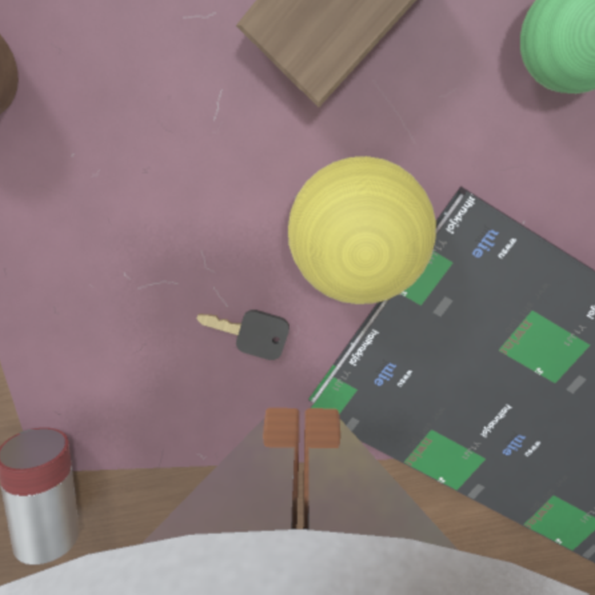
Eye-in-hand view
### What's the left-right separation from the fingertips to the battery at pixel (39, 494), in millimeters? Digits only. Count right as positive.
-130

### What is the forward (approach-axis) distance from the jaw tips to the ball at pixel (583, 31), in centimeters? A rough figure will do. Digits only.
9

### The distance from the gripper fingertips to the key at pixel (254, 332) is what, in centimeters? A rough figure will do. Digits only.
14

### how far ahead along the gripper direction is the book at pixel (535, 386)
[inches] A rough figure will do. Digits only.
5

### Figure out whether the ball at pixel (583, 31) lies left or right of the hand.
right

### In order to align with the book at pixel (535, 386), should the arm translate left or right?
right

